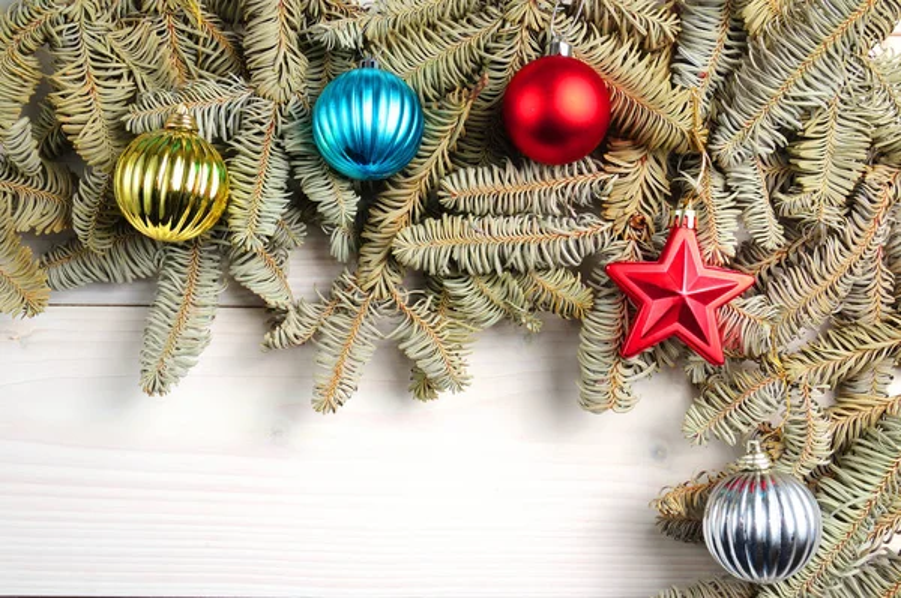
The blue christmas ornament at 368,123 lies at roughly 67 cm from the camera.
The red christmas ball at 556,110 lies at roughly 67 cm from the camera.
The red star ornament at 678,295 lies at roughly 69 cm from the camera.
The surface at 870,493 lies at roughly 71 cm from the camera.
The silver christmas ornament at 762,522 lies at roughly 69 cm from the camera.
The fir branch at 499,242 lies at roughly 70 cm from the camera.
